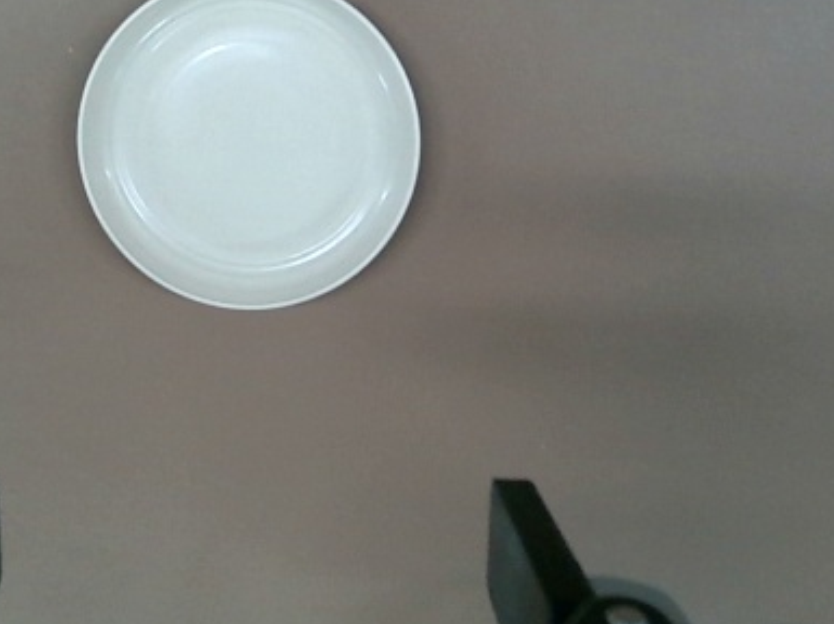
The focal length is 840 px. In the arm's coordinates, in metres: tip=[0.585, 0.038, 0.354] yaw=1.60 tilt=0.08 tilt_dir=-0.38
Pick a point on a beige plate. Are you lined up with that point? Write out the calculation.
Beige plate: pixel (252, 141)
Spot straight below the gripper: (301, 180)
Gap right in the picture ≈ -0.029 m
Gap up in the picture ≈ 0.024 m
Picture right, in the arm's axes = (cos(yaw), sin(yaw)) = (cos(1.60), sin(1.60)) = (-0.029, 1.000)
Picture up, in the arm's axes = (-sin(yaw), cos(yaw)) = (-1.000, -0.029)
Move = gap right × picture right + gap up × picture up = -0.029 × (-0.029, 1.000) + 0.024 × (-1.000, -0.029) = (-0.023, -0.030) m
New position = tip + move = (0.585, 0.038) + (-0.023, -0.030) = (0.562, 0.008) m
Distance to move = √((-0.023)² + (-0.030)²) = 0.038 m
Lined up (within 0.02 m)? 0.038 ≥ 0.02, so no
